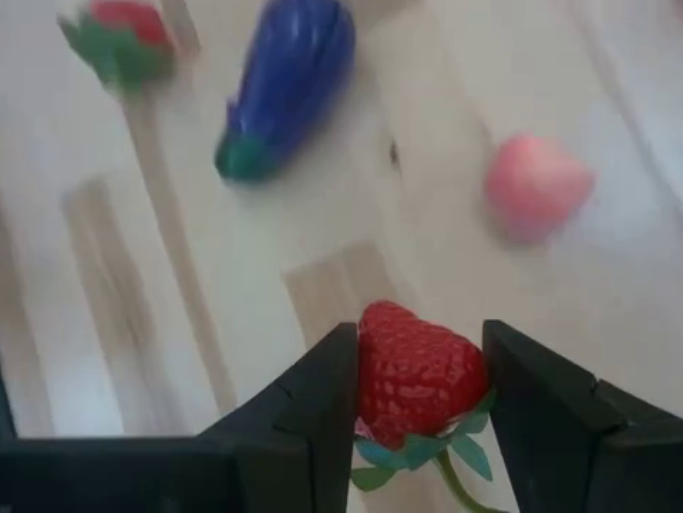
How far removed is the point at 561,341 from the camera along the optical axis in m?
0.15

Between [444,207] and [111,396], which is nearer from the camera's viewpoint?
[444,207]

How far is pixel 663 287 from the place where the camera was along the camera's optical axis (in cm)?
13.8

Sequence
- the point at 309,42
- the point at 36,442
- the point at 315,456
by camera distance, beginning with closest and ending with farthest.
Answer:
the point at 36,442
the point at 315,456
the point at 309,42

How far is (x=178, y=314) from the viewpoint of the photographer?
0.631 ft

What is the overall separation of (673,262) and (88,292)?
224 mm

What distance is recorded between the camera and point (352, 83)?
0.579ft

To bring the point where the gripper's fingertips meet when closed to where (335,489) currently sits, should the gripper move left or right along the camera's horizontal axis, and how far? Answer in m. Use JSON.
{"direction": "left", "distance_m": 0.020}

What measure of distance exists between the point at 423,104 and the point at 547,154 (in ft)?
0.18

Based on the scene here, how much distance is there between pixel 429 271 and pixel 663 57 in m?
0.10

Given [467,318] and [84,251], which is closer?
[467,318]

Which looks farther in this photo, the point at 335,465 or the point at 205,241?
the point at 205,241

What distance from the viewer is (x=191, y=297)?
0.19 meters

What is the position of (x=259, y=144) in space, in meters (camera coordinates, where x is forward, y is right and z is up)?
(0.162, -0.028, 0.038)

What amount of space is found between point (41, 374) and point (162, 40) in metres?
0.15

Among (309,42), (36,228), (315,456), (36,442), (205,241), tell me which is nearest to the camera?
(36,442)

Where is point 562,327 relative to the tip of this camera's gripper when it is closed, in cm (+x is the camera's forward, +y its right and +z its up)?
(3.9, 5.4, -0.4)

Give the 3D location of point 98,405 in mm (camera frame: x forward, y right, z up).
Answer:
(201, -101, -62)

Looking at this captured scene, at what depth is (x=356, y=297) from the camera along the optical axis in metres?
0.17

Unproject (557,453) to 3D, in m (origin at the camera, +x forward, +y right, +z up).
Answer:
(0.066, 0.032, -0.029)

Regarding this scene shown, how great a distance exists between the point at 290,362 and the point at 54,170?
0.14 metres

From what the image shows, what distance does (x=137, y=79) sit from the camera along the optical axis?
0.19 metres

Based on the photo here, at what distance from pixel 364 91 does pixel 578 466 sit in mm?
148

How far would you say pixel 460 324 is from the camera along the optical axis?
157 mm

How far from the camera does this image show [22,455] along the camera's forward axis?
0.04 meters

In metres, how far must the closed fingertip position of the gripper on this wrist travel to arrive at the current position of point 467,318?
0.06

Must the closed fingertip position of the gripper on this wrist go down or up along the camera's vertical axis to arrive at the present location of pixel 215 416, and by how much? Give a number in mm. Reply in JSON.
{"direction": "down", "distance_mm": 43}
